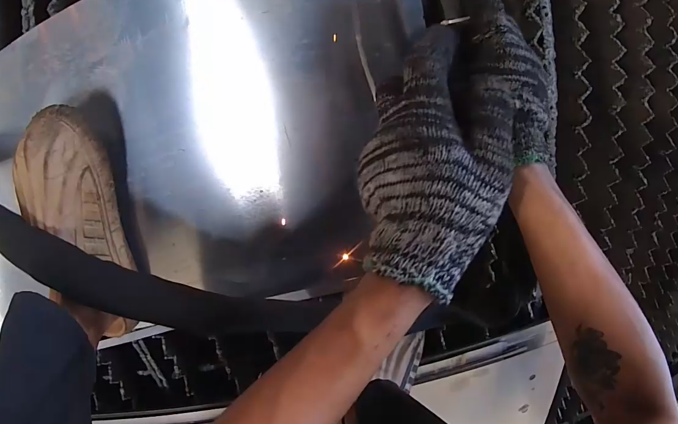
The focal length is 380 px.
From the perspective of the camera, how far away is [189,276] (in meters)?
0.416

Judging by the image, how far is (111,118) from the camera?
35.2 centimetres

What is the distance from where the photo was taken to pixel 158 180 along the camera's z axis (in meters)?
0.383

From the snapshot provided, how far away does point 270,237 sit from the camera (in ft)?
1.366

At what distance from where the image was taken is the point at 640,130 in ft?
1.517

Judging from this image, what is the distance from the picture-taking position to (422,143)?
0.211 meters

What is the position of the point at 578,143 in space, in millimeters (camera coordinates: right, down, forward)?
(341, -107, 458)

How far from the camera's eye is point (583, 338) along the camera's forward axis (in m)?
0.228

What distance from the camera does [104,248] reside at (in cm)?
32.8

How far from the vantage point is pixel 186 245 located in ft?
1.336

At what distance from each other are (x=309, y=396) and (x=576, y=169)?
19.16 inches

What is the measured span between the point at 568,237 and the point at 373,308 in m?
0.151

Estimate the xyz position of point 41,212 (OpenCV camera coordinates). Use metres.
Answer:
(-0.275, -0.007, 0.267)

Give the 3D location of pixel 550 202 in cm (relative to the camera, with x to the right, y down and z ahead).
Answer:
(15.0, -1.0, 23.9)
